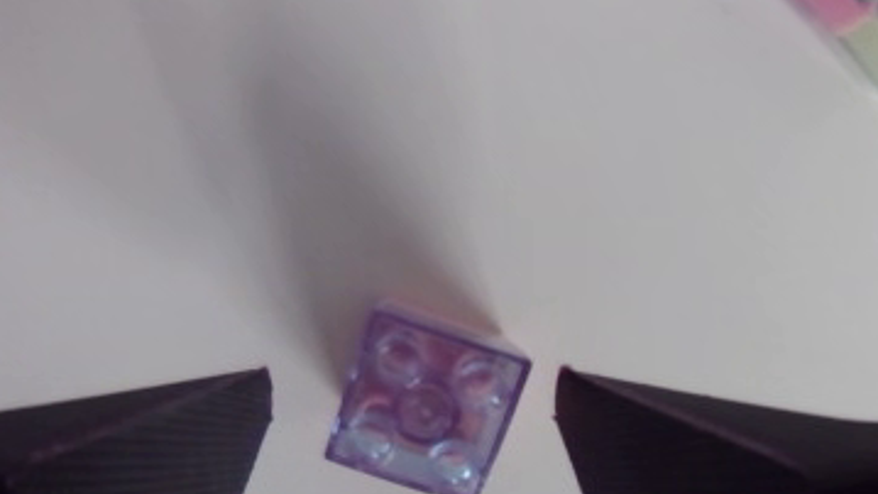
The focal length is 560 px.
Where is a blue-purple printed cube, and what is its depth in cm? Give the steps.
Location: (434, 387)
Endpoints: (350, 379), (504, 429)
Span in pixels = sqrt((504 - 350)^2 + (429 - 379)^2) = 162 px
Physical span: about 3.0 cm
Depth = focal length * physical span / span in pixels = 560 * 3.0 / 162 = 10.4 cm
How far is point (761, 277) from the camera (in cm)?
13.6
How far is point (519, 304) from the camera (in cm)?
13.7
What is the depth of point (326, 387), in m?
0.137
